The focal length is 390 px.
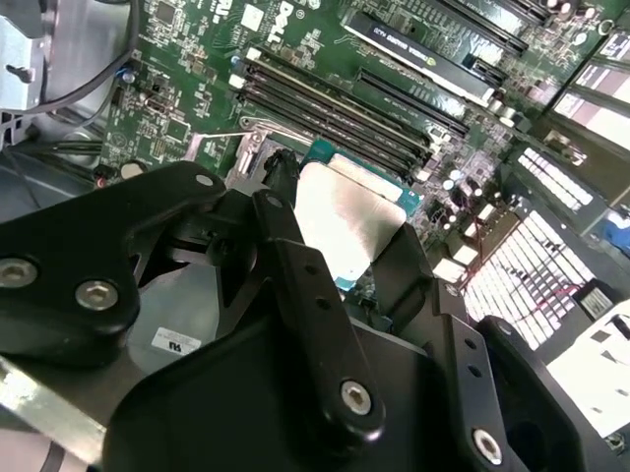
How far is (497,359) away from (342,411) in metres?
0.067

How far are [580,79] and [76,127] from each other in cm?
38.0

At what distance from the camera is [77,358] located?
0.061 meters

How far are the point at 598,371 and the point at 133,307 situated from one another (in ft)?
1.785

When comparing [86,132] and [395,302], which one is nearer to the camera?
[395,302]

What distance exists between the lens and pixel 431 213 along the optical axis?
32.5 cm

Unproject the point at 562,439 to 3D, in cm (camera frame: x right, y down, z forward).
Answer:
(5.5, 4.6, 8.5)

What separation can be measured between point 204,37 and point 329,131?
0.349 ft

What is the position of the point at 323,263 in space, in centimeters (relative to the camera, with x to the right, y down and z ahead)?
(0.2, 0.7, 9.4)

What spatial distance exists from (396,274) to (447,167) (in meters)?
0.188

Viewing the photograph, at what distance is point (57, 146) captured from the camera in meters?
0.314

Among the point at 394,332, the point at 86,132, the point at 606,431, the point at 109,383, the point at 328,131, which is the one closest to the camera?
the point at 109,383

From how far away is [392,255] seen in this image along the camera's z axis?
15.0 centimetres

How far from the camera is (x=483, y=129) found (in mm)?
287

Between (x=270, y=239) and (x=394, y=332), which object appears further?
(x=394, y=332)

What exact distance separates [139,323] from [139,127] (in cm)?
14.7

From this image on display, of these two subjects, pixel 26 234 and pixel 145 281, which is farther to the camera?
pixel 145 281

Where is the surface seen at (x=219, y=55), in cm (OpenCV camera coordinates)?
(-6.5, -12.3, 26.8)

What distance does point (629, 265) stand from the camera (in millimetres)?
192

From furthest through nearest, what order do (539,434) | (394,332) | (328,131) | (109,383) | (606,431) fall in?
(606,431), (328,131), (394,332), (539,434), (109,383)

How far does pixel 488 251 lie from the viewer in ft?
0.997

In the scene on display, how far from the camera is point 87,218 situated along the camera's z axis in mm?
77

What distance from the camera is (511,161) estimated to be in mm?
293
